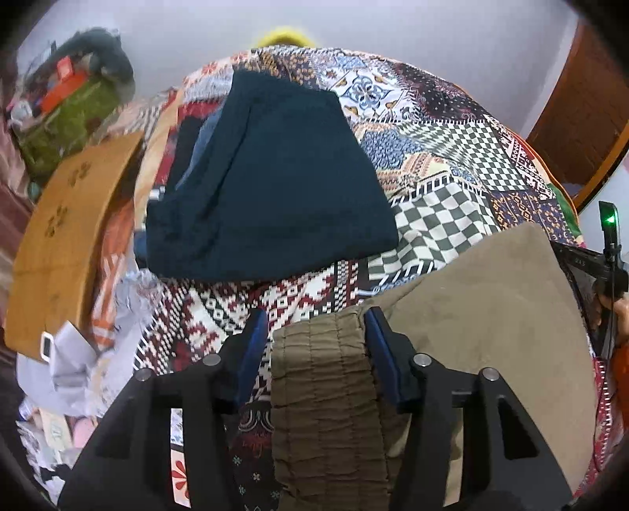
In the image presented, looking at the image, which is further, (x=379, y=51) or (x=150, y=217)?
(x=379, y=51)

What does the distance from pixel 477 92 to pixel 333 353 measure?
1.99m

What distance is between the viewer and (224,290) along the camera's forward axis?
237 millimetres

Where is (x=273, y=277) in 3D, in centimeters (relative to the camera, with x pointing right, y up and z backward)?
(-4.0, -2.2, -22.2)

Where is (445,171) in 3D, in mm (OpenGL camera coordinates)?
(150, 94, -239)

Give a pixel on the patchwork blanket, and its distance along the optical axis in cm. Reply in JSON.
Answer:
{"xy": [436, 219], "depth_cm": 21.3}

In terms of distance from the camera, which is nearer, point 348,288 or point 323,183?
point 348,288

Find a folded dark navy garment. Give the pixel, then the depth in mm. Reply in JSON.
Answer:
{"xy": [271, 188], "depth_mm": 239}

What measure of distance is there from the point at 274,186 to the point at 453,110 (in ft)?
1.55

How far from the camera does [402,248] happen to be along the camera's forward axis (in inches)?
8.15

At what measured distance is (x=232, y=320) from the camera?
223mm

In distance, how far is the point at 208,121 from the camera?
0.29m

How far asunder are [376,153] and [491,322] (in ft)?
0.90

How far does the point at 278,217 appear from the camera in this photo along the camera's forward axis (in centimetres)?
22.9

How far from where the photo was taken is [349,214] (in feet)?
0.76

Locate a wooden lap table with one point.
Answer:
(66,235)

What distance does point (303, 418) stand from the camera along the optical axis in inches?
3.54

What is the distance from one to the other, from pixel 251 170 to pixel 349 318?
192mm

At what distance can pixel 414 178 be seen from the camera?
0.825ft

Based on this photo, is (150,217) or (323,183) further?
(323,183)
